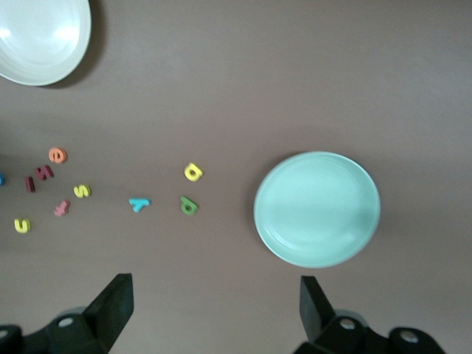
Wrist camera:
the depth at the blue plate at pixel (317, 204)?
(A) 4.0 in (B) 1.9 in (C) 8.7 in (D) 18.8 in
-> D
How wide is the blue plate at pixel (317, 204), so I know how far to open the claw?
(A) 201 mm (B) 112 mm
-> A
